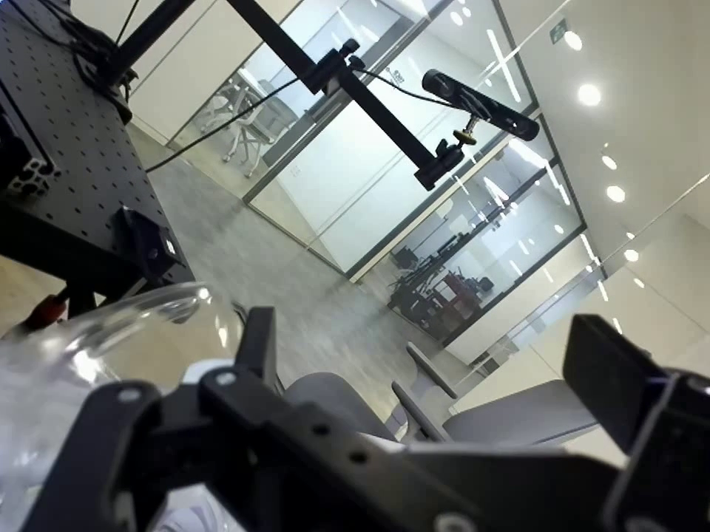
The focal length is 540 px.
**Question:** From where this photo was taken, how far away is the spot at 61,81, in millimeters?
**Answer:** Approximately 639 millimeters.

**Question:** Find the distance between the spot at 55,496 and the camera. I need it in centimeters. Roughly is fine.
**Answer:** Maybe 8 centimeters.

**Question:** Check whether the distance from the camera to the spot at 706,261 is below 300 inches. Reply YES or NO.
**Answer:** YES

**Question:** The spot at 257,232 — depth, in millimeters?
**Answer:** About 4294 millimeters.

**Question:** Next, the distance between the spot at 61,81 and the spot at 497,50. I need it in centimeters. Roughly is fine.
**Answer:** It's about 474 centimeters.

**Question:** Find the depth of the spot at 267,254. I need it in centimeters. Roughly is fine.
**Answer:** About 406 centimeters from the camera.

